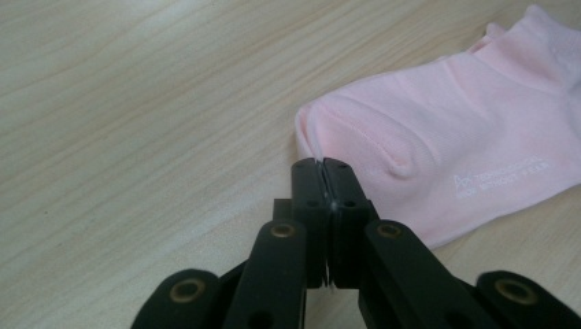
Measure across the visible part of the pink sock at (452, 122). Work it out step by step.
True span: about 7.5 cm
Edges: (427, 64), (493, 216)
Span in pixels = sqrt((493 - 427)^2 + (216 - 64)^2) = 166 px
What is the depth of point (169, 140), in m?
0.129
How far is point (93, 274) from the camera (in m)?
0.108
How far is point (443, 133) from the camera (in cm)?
11.9
